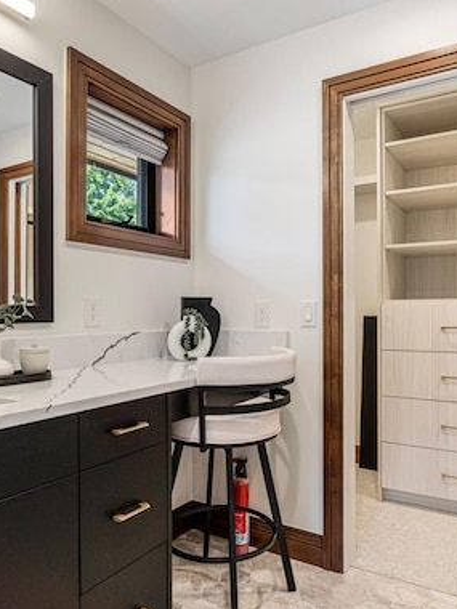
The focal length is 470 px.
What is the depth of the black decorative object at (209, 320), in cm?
223.8
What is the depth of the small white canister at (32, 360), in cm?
155.9
